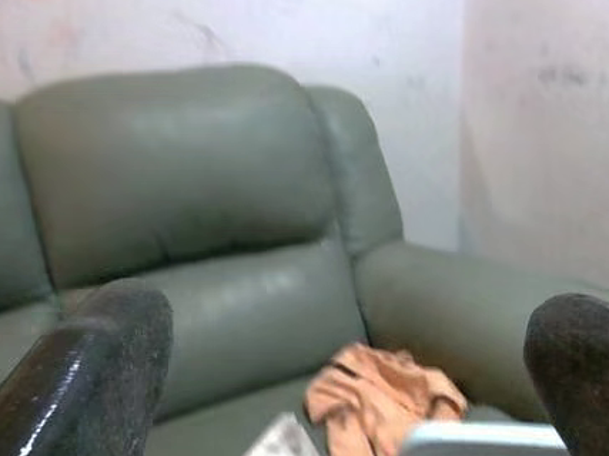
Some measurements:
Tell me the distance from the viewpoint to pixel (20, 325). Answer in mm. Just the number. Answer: 894
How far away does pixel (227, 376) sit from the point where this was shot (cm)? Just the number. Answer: 94.5
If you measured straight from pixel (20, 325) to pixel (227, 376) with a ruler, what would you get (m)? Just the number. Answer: 0.334
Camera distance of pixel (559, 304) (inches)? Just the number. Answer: 3.7
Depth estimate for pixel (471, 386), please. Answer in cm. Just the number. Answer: 86.5
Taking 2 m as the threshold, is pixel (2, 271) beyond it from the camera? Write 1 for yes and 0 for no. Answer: 0
